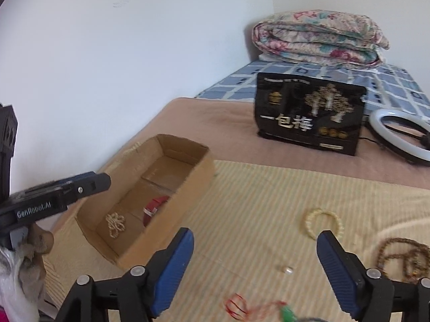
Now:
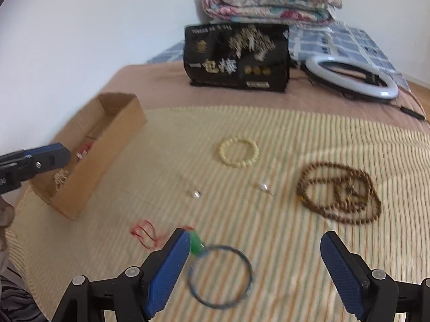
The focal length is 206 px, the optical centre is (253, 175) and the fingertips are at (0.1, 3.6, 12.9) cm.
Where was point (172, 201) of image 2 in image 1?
[262, 275]
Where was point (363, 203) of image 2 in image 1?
[424, 275]
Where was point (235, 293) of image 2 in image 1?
out of view
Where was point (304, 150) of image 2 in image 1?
[380, 226]
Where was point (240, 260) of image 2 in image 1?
out of view
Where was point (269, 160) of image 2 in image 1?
[352, 236]
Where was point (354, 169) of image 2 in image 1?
[419, 243]
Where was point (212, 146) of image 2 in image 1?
[296, 217]
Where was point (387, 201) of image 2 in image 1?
out of view
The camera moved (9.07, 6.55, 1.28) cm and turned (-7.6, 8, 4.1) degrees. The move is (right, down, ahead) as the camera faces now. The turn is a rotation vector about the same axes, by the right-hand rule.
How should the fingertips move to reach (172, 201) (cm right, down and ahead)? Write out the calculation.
In image 1: (262, 275)
Lens distortion: too large to triangulate
Depth ≈ 25.5 cm
Right of the camera ≈ -10.7 cm
Down from the camera ≈ 3.4 cm
Offset = (right, down, depth) − fingertips = (-10.7, 3.4, 25.5) − (0.1, 3.6, 12.9) = (-10.8, -0.2, 12.6) cm
Between the fingers? no
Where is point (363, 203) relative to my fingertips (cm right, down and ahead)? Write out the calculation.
In image 1: (424, 275)
Lens distortion: too large to triangulate
Depth ≈ 23.1 cm
Right of the camera ≈ 13.9 cm
Down from the camera ≈ 3.5 cm
Offset = (right, down, depth) − fingertips = (13.9, 3.5, 23.1) − (0.1, 3.6, 12.9) = (13.8, -0.1, 10.2) cm
Between the fingers? no
